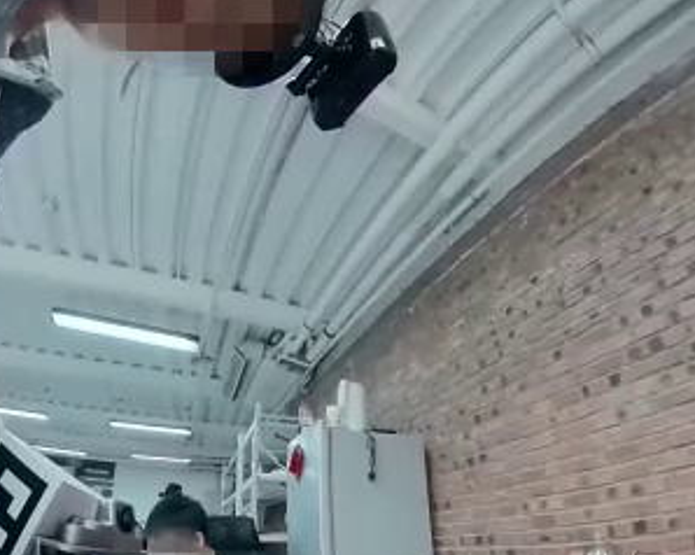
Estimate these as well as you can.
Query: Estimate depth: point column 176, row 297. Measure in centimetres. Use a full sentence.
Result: Point column 176, row 297 appears at a camera distance of 271.7 centimetres.
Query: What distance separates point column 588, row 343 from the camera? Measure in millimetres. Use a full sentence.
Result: From where the picture was taken, point column 588, row 343 is about 980 millimetres away.
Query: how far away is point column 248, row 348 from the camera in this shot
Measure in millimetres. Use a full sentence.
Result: Looking through the camera, point column 248, row 348 is about 3359 millimetres away.
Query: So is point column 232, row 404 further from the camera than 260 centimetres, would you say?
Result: yes
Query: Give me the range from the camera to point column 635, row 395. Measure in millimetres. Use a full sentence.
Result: Point column 635, row 395 has a depth from the camera of 761 millimetres.
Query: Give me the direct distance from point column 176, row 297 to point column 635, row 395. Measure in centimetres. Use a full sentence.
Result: The vector from point column 176, row 297 to point column 635, row 395 has a length of 288.5 centimetres.
